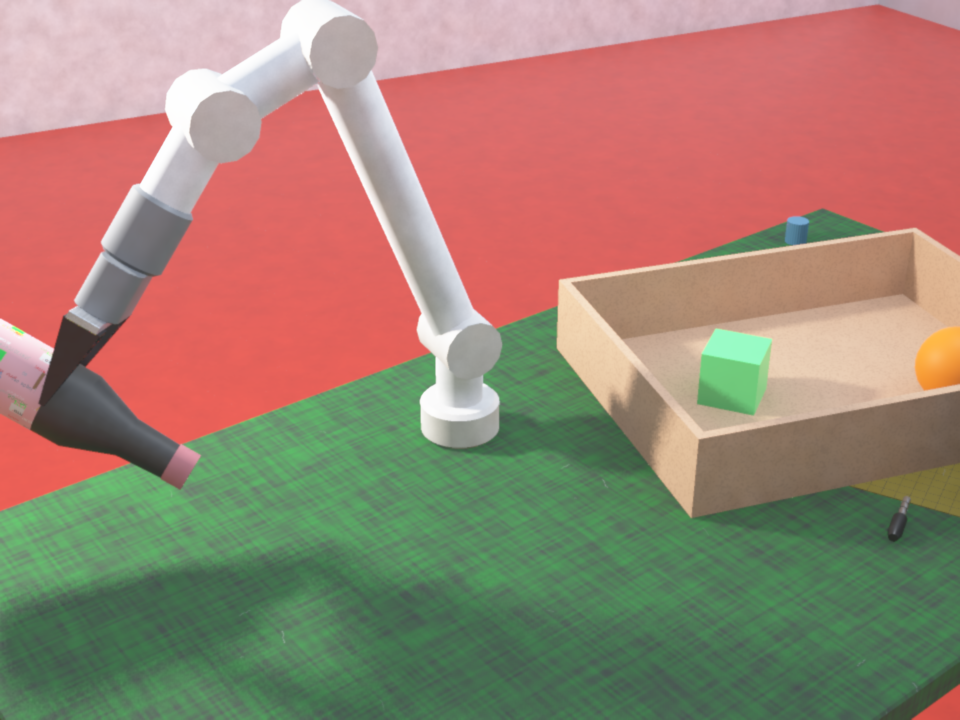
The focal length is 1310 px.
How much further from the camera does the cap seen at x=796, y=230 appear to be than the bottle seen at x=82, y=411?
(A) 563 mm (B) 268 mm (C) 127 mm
(A) 563 mm
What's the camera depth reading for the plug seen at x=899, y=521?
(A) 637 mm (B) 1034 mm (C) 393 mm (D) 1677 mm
(B) 1034 mm
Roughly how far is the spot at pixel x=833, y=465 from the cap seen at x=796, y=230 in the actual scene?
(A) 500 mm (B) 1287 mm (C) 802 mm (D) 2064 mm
(A) 500 mm
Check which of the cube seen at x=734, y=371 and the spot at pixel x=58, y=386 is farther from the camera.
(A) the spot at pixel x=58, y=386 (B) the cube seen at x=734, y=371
(B) the cube seen at x=734, y=371
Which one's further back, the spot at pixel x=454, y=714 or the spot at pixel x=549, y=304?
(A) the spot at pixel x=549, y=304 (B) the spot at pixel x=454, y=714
(A) the spot at pixel x=549, y=304
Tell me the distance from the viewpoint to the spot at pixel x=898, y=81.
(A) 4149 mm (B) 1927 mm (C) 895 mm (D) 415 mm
(A) 4149 mm
